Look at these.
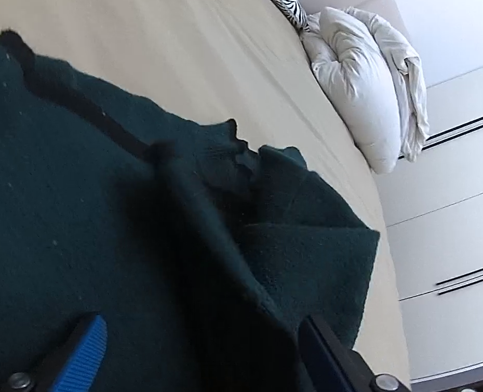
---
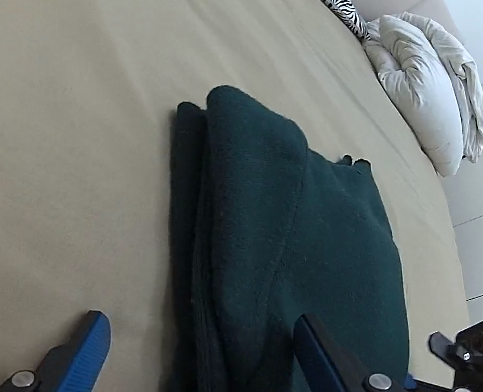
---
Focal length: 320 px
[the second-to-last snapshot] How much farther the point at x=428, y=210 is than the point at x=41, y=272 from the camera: 167.8 centimetres.
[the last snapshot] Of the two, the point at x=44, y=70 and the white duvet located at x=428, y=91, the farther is the white duvet located at x=428, y=91.
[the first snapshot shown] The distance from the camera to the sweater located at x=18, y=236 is 9.8 centimetres.
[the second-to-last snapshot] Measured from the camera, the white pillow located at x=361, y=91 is 102.7 centimetres away.
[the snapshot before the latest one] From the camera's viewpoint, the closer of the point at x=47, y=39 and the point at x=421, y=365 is the point at x=47, y=39.
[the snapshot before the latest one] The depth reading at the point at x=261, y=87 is 44.8 centimetres.
